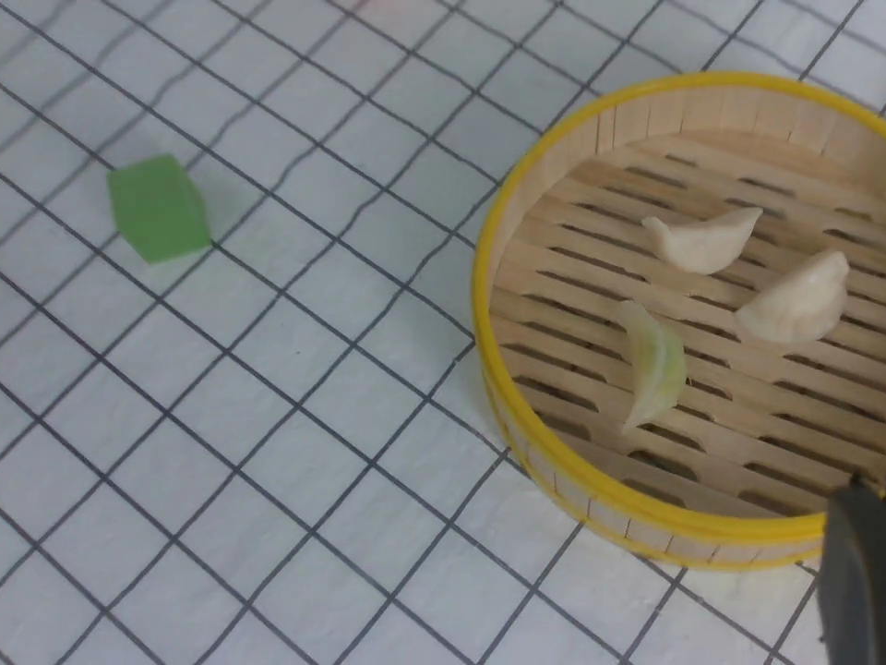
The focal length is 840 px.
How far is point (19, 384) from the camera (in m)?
0.415
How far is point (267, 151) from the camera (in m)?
0.474
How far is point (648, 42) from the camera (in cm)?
49.8
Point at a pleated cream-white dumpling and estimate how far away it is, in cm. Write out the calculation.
Pixel: (790, 315)
Opposite edges: (758, 337), (845, 277)
Span in the image = sqrt((845 - 758)^2 + (337 - 277)^2) = 106 px
Real span: about 4.7 cm
Depth = focal length * real span / span in the image = 840 * 4.7 / 106 = 37.2 cm
